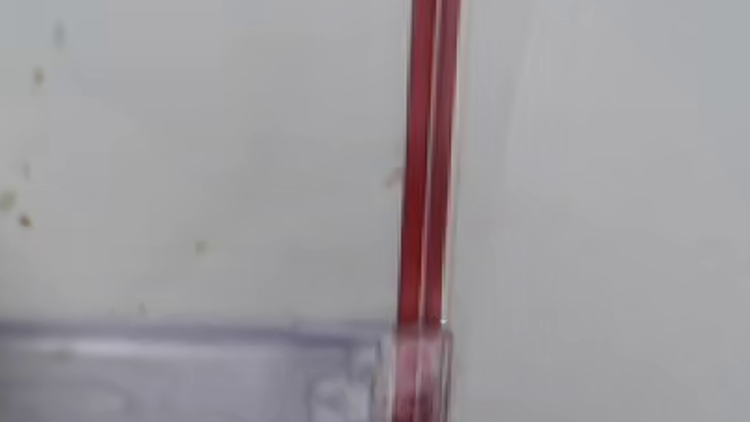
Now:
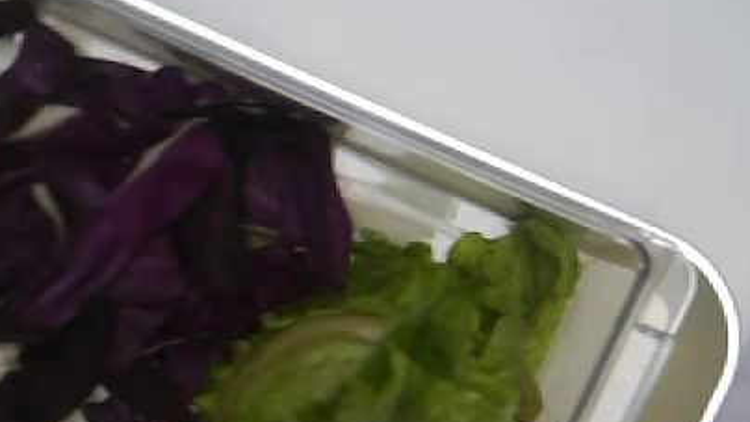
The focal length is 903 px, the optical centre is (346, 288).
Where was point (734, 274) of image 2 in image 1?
out of view
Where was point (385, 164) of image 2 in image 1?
out of view
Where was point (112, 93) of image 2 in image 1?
out of view
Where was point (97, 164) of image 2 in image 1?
out of view
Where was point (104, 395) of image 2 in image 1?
out of view
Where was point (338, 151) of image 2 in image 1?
out of view
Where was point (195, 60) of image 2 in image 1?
out of view
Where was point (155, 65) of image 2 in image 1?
out of view
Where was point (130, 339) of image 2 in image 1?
out of view
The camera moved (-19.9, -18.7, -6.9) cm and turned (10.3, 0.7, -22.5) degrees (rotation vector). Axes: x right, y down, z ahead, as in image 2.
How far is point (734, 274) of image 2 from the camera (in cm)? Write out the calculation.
Same point in image 1: out of view, so can't triangulate
Depth by eye ~ 25.5 cm
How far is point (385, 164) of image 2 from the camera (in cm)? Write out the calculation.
Same point in image 1: out of view, so can't triangulate
Depth by eye ~ 25.1 cm
